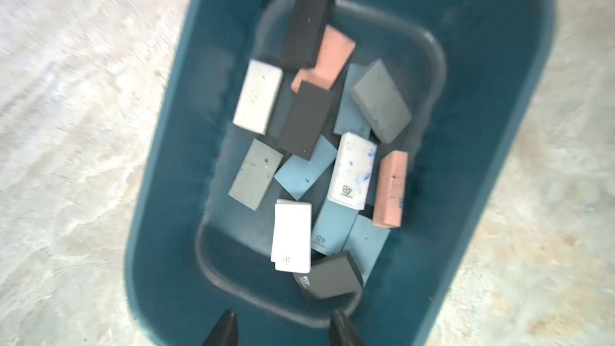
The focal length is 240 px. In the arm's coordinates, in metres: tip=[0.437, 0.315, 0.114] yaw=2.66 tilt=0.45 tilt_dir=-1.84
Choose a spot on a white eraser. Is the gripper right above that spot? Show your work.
White eraser: at (291, 237)
Going straight down, the gripper lands at: (296, 263)
Gap right in the picture ≈ -0.004 m
Gap up in the picture ≈ 0.018 m
Picture right, in the arm's axes = (cos(yaw), sin(yaw)) = (cos(2.66), sin(2.66)) = (-0.886, 0.463)
Picture up, in the arm's axes = (-sin(yaw), cos(yaw)) = (-0.463, -0.886)
Move = gap right × picture right + gap up × picture up = -0.004 × (-0.886, 0.463) + 0.018 × (-0.463, -0.886) = (-0.005, -0.018) m
New position = tip + move = (0.437, 0.315) + (-0.005, -0.018) = (0.432, 0.297) m
Distance to move = √((-0.005)² + (-0.018)²) = 0.019 m
Lined up (within 0.02 m)? 0.019 < 0.02, so yes
